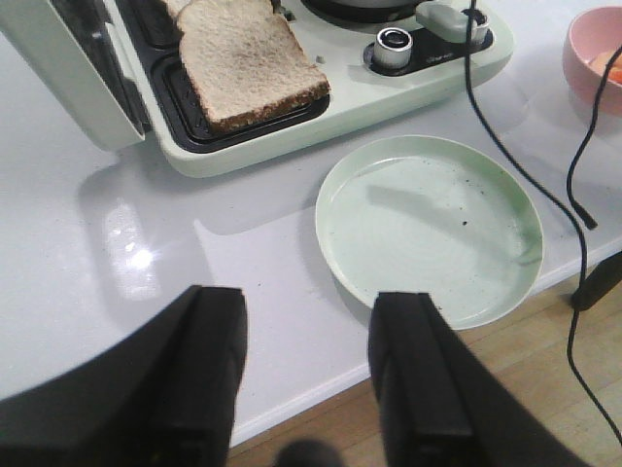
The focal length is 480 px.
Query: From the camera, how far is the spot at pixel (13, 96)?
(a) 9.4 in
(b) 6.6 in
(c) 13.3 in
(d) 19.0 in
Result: (d) 19.0 in
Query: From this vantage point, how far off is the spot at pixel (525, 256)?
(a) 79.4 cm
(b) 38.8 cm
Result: (b) 38.8 cm
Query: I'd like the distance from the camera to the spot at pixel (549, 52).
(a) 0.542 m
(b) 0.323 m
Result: (a) 0.542 m
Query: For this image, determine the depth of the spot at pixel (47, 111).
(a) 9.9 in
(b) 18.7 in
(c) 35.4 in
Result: (b) 18.7 in
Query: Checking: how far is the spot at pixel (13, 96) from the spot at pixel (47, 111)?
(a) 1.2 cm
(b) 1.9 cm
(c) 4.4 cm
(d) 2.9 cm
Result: (c) 4.4 cm
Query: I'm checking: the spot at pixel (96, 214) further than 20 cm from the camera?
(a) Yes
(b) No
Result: (a) Yes
